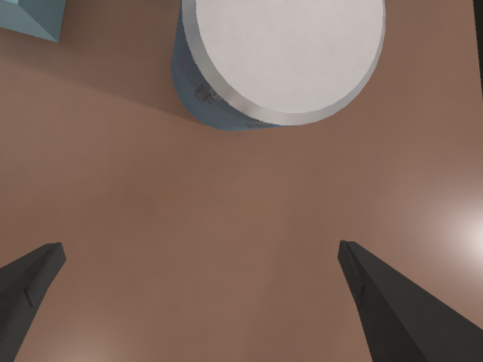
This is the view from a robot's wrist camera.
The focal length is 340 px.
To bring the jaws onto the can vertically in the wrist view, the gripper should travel 46 millimeters up.
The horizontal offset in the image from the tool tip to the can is 23 millimeters right.
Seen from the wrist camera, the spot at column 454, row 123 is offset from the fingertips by 178 millimeters right.
